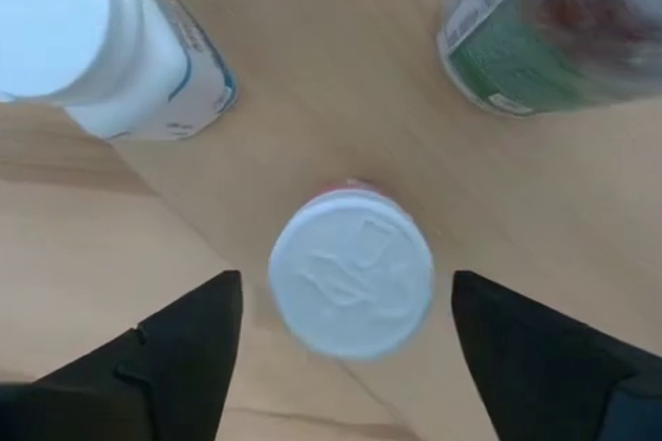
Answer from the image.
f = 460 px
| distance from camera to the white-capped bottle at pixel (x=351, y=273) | 4 in |
